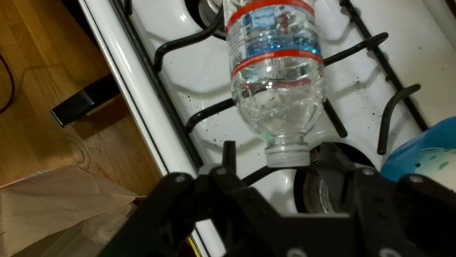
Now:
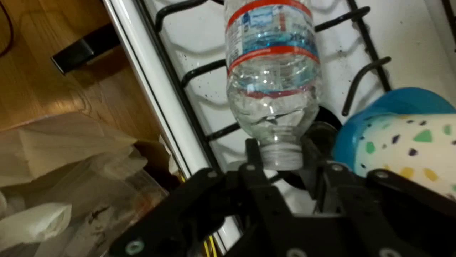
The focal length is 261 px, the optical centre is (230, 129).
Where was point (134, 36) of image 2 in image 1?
[130, 78]
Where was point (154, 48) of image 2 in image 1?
[153, 91]
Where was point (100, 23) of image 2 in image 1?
[102, 74]
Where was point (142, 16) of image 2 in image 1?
[140, 56]
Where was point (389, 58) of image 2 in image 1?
[418, 86]
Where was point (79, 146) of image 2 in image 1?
[68, 208]
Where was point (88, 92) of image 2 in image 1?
[87, 144]
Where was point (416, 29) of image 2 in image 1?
[437, 54]
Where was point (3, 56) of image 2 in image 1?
[2, 113]
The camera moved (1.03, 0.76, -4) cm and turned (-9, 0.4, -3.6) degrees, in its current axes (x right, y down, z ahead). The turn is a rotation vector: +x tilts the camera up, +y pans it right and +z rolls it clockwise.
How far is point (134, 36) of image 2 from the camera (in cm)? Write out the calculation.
Same point in image 1: (130, 78)
Lens distortion: small
Without the rotation = (130, 78) rotated by (9, -0.4, 3.6) degrees = (128, 27)
Parallax in y = 27 - 36 = -9 px, too small to triangulate
Depth by eye: about 24.1 cm
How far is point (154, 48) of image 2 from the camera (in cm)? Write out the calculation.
Same point in image 1: (153, 91)
Lens distortion: small
Without the rotation = (153, 91) rotated by (9, -0.4, 3.6) degrees = (152, 43)
Parallax in y = 43 - 48 = -5 px, too small to triangulate
Depth by eye: about 24.2 cm
